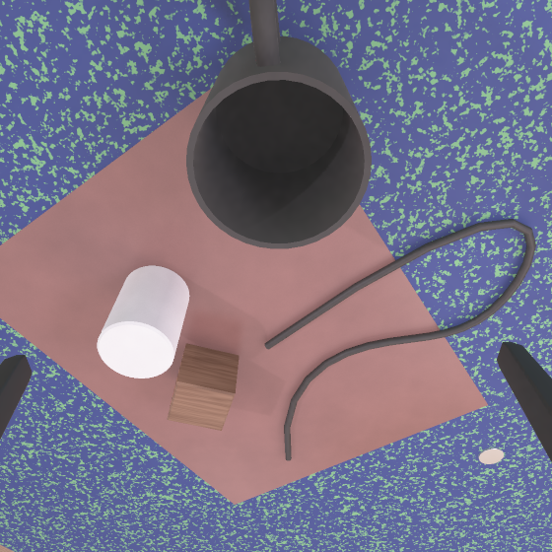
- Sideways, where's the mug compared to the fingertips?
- 1.0 cm to the right.
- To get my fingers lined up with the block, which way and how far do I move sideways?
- 4.4 cm to the left.
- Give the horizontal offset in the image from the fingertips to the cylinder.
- 7.1 cm to the left.
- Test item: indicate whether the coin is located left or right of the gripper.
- Right.
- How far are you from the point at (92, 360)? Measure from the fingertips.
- ~33.6 cm.
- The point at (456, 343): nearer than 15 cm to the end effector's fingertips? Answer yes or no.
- No.
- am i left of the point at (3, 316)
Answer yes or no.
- No.
